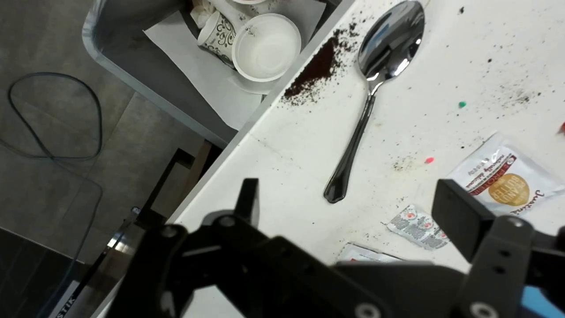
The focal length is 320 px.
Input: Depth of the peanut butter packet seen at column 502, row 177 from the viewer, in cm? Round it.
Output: 30 cm.
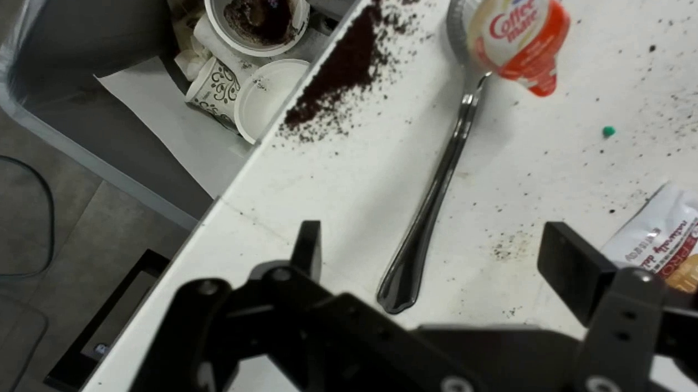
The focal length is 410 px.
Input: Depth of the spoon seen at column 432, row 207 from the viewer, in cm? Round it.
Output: 20 cm.
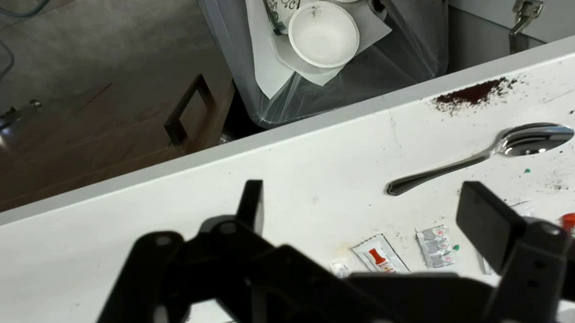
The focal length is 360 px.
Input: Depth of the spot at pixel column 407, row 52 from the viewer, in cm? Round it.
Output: 72 cm.
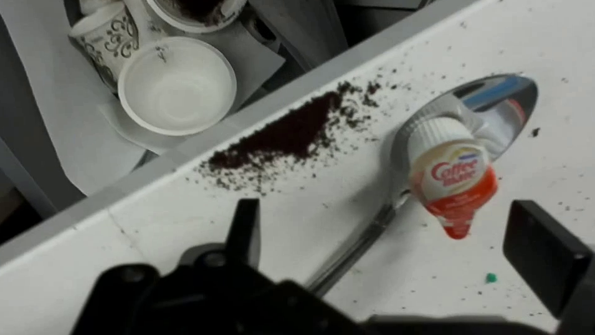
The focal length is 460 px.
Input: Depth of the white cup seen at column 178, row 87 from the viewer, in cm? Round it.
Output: 66 cm.
